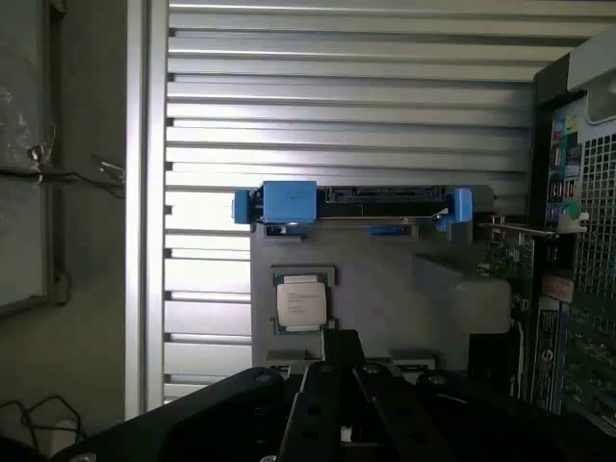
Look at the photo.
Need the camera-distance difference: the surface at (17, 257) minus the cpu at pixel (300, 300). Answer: Around 70.0 centimetres.
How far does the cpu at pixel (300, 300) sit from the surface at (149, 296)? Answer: Around 14.4 centimetres.
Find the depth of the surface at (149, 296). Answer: Around 35.2 centimetres.
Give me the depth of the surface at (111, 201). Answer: Around 115.0 centimetres.
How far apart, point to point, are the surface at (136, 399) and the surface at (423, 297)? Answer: Around 28.4 centimetres.
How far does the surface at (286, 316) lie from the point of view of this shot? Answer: Around 32.7 centimetres.
